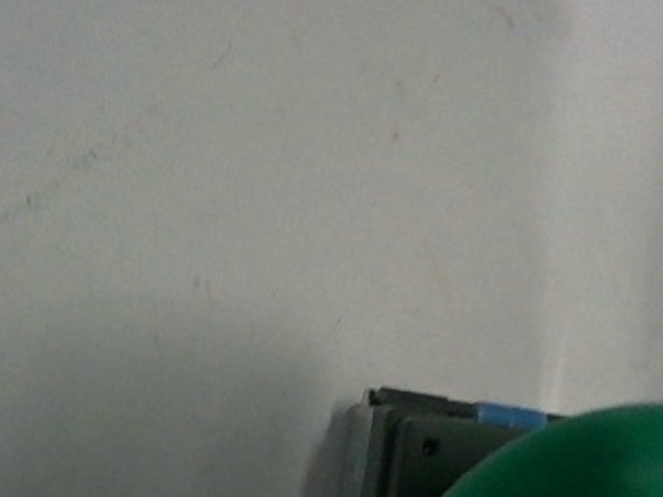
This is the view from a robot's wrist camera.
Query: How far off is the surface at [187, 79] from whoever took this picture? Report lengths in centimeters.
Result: 13.2 cm.
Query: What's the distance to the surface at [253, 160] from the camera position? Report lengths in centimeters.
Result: 13.0 cm.
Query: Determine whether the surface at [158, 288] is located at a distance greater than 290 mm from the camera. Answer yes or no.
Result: No.
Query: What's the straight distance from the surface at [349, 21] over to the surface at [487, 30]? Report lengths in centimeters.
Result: 2.2 cm.
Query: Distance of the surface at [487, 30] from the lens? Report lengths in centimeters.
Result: 13.8 cm.
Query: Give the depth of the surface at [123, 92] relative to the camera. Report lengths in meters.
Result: 0.131 m.
